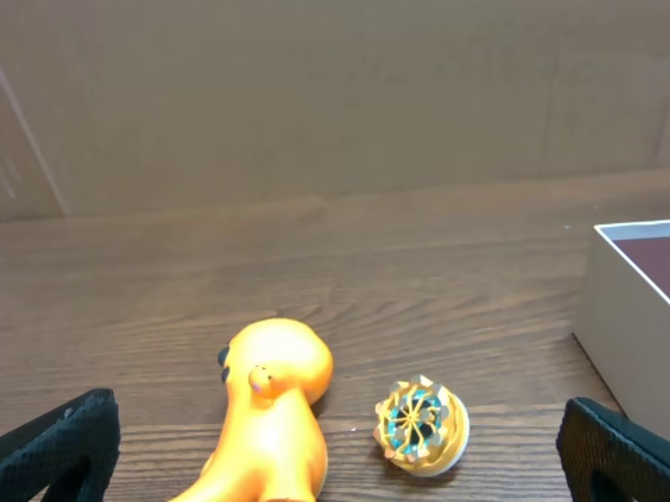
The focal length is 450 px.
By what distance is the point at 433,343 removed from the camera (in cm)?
34.5

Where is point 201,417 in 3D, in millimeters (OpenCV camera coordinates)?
(-90, 113, 308)

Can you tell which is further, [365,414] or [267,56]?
[267,56]

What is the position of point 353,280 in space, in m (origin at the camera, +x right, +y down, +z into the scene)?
(0.018, 0.028, 0.431)

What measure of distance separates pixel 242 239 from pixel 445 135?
11.12 inches

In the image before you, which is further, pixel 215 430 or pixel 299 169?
pixel 299 169

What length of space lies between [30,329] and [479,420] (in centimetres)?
39.9

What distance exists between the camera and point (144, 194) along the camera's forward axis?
24.62 inches

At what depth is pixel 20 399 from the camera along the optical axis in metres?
0.34

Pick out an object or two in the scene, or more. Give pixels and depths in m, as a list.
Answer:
- orange dinosaur toy [272,403]: 0.229 m
- small round gold toy [423,424]: 0.247 m

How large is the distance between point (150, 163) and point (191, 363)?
345 mm

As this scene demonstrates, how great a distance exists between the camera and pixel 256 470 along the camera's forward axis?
0.20 metres

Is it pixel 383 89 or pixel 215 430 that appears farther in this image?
pixel 383 89

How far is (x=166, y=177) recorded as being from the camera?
0.61 meters

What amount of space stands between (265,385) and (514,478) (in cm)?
14.7

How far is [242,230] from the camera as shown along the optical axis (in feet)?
1.80

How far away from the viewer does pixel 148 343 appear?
38.3 cm

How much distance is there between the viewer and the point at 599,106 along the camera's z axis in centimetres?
54.4
